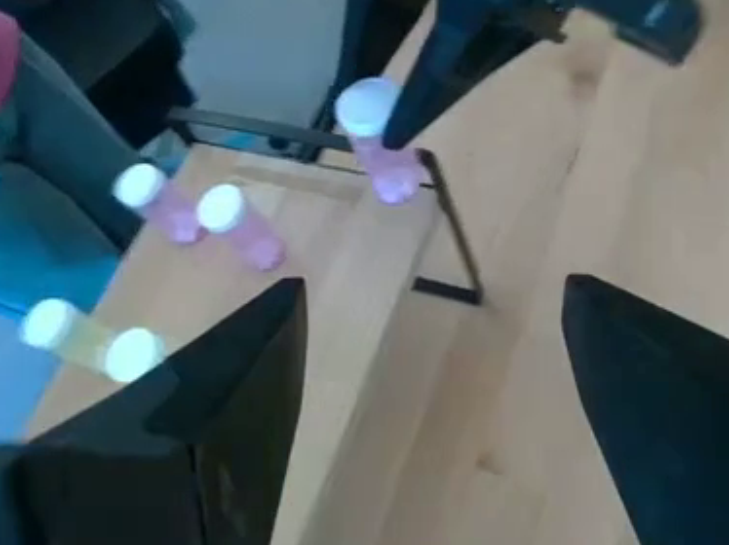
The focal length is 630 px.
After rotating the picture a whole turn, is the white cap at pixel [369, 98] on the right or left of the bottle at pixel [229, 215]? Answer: right
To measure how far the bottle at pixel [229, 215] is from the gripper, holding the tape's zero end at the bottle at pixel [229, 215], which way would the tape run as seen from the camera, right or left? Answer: right
